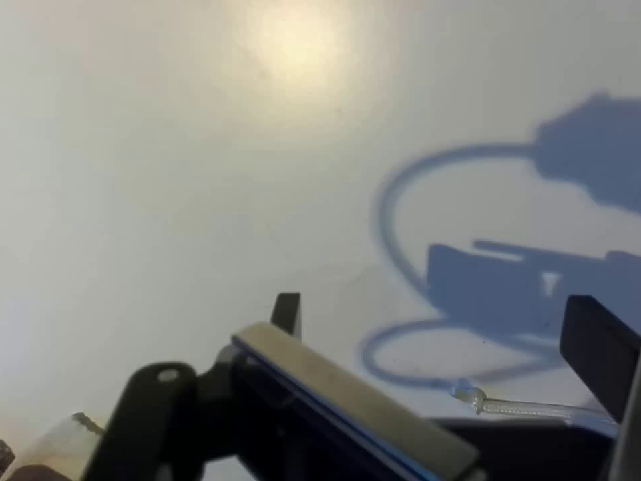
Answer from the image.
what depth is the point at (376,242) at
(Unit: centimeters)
26.9
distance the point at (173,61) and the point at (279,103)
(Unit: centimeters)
6.1
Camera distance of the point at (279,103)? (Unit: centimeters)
25.7
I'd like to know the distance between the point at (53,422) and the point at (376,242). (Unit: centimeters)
29.1
